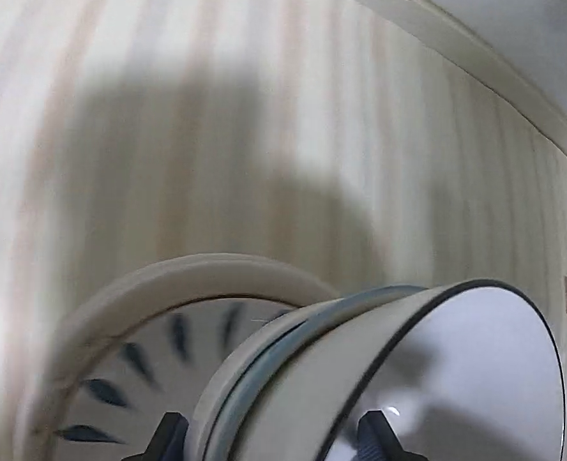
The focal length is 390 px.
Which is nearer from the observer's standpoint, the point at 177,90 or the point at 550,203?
the point at 177,90

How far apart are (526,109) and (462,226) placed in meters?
0.234

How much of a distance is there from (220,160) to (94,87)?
0.291ft

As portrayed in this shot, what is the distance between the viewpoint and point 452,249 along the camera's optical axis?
1.004 ft

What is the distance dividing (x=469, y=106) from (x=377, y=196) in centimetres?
18.5

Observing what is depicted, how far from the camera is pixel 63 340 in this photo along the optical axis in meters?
0.135

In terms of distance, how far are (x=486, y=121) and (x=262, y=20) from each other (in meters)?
0.256

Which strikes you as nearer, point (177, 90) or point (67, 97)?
point (67, 97)

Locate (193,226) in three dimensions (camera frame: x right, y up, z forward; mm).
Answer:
(-49, 3, 212)

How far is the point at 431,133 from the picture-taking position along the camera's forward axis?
1.047 feet

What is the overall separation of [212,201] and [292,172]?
56 mm

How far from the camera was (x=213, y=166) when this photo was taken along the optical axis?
0.224 metres

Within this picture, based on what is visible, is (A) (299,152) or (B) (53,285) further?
(A) (299,152)

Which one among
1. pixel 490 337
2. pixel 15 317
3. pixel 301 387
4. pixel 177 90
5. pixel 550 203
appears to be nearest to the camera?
pixel 301 387

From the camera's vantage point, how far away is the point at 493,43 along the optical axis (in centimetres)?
33.3

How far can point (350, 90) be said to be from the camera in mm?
284

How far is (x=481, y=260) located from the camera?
324mm

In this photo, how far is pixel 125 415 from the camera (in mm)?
150

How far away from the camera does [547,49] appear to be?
1.024 feet

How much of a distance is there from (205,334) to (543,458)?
15.0cm

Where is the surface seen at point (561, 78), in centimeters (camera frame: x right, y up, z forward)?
(31.5, 19.6, 34.8)

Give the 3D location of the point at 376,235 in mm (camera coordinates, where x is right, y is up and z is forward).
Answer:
(64, -2, 269)

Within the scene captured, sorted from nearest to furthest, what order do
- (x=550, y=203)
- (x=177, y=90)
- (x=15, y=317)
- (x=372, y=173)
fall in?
1. (x=15, y=317)
2. (x=177, y=90)
3. (x=372, y=173)
4. (x=550, y=203)
